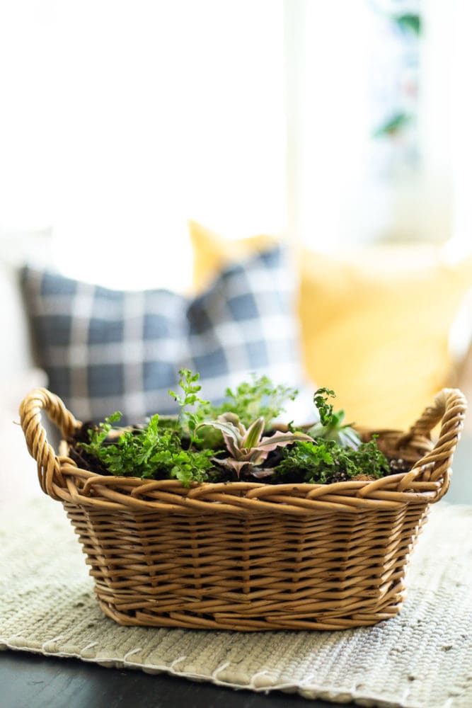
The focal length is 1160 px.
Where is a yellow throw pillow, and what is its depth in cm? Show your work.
Location: (220, 252)
Edges: (193, 259), (276, 238)
Span in the image = √((276 - 193)² + (259 - 238)²) = 86 px
Physical span ≈ 15.2 cm
Depth = focal length · physical span / span in the image = 1160 · 15.2 / 86 = 205.0 cm
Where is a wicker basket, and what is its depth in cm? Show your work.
Location: (250, 534)
Edges: (80, 537), (419, 527)
Span in the image = √((419 - 80)² + (537 - 527)²) = 339 px
Physical span ≈ 26.8 cm
Depth = focal length · physical span / span in the image = 1160 · 26.8 / 339 = 91.7 cm
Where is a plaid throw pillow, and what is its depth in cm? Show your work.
Location: (162, 338)
Edges: (37, 351), (296, 323)
Span in the image = √((296 - 37)² + (351 - 323)²) = 261 px
Physical span ≈ 40.4 cm
Depth = focal length · physical span / span in the image = 1160 · 40.4 / 261 = 179.6 cm
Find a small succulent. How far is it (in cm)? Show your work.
Location: (250, 442)
Edges: (199, 425), (311, 441)
Span in the image = √((311 - 199)² + (441 - 425)²) = 113 px
Physical span ≈ 9.1 cm
Depth = focal length · physical span / span in the image = 1160 · 9.1 / 113 = 93.4 cm
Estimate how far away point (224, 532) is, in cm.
89.5
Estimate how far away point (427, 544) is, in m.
1.121
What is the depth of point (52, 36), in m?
2.314
